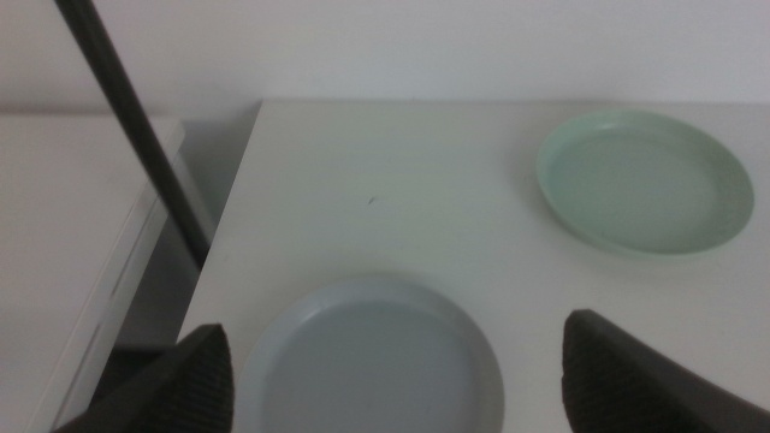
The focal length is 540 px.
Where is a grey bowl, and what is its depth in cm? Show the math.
Position in the image: (374, 354)
Edge pixels: (250, 355), (492, 355)
Size in pixels = 492 − 250 = 242 px
True size ≈ 18.4 cm
Distance from the camera = focal length × true size / size in pixels = 540 × 18.4 / 242 = 41.1 cm
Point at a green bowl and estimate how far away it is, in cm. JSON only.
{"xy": [645, 181], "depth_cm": 53.5}
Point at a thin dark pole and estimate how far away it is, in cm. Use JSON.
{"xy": [132, 132], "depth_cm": 41.1}
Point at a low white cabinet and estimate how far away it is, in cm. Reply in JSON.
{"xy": [72, 241], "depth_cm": 51.4}
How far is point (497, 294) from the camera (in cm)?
45.6
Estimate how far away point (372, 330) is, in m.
0.44
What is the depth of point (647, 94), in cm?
60.7
